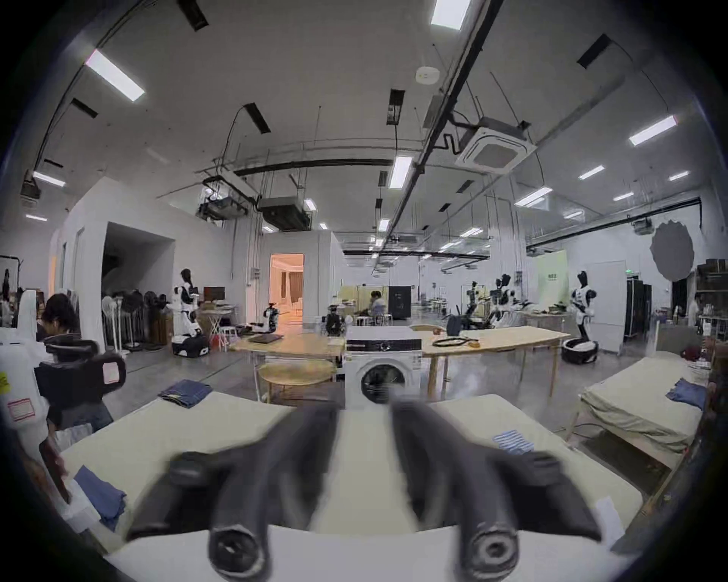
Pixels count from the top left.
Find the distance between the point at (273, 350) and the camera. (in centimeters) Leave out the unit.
158
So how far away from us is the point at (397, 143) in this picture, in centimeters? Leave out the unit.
488
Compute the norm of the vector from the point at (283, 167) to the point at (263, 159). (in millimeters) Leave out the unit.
2321
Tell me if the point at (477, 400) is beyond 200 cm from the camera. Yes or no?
no
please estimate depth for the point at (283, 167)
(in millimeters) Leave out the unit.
3707
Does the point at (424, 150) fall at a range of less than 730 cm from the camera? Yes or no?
yes
